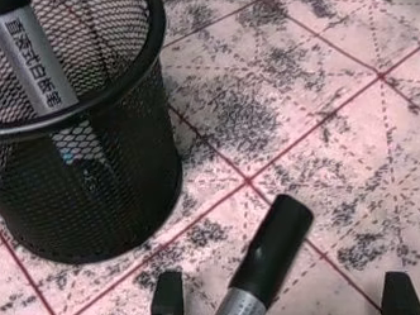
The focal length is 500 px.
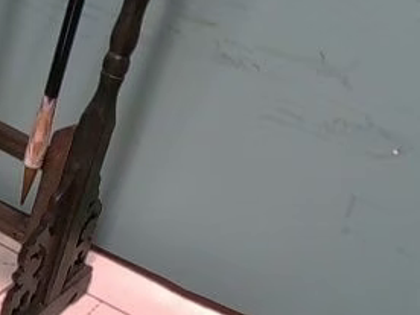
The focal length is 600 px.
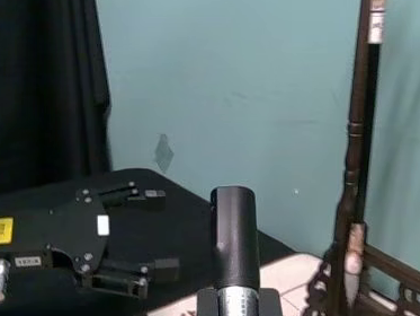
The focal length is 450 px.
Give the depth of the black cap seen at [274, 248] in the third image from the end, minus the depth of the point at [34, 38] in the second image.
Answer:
-225 millimetres
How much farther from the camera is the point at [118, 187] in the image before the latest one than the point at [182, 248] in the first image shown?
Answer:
210 millimetres
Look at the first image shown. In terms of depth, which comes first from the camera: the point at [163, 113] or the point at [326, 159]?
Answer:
the point at [163, 113]
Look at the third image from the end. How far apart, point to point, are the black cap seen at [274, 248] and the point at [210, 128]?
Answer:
82 millimetres
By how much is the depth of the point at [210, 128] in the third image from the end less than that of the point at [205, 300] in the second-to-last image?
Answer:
161 millimetres
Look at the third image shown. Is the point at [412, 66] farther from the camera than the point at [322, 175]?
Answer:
no
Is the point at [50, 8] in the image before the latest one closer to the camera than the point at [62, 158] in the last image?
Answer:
yes
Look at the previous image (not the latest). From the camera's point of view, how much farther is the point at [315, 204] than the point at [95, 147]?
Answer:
107 millimetres
